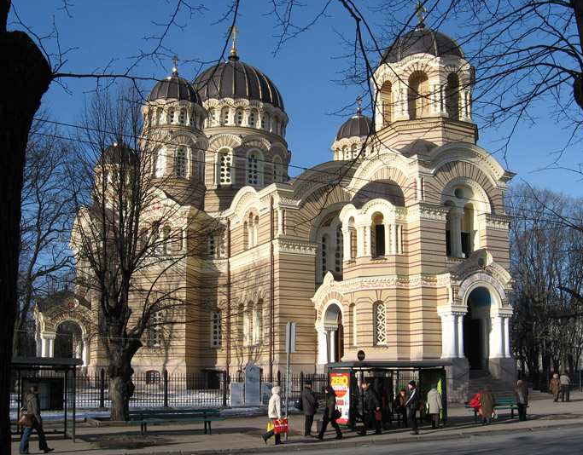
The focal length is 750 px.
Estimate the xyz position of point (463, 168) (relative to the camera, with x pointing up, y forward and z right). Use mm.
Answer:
(2640, 33437, 7673)

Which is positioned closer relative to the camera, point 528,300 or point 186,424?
point 186,424

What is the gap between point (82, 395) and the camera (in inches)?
1304

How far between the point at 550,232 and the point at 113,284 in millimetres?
29546

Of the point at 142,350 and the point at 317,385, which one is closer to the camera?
the point at 317,385

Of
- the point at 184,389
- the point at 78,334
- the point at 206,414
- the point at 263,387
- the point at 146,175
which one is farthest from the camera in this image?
the point at 78,334

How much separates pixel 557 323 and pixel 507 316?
10526 mm

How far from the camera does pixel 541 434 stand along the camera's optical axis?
61.2 feet

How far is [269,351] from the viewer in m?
35.0

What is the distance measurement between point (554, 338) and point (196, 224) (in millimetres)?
20132

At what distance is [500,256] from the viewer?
3351cm

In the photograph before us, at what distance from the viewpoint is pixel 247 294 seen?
3786cm

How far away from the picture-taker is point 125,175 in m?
21.8

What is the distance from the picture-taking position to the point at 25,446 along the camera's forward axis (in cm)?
1513

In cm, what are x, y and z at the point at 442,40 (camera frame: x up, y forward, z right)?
(842, 3373, 679)

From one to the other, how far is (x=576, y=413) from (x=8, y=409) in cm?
2303

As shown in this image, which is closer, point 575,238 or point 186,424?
point 186,424

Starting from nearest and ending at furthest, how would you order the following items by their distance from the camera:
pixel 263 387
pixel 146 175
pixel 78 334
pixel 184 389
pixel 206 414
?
pixel 206 414 → pixel 146 175 → pixel 263 387 → pixel 184 389 → pixel 78 334

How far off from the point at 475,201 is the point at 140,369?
18684mm

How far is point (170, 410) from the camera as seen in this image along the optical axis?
20905 mm

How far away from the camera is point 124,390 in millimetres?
21047

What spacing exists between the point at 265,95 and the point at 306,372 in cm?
1980

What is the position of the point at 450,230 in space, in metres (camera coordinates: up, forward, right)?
(-0.13, 33.45, 7.07)
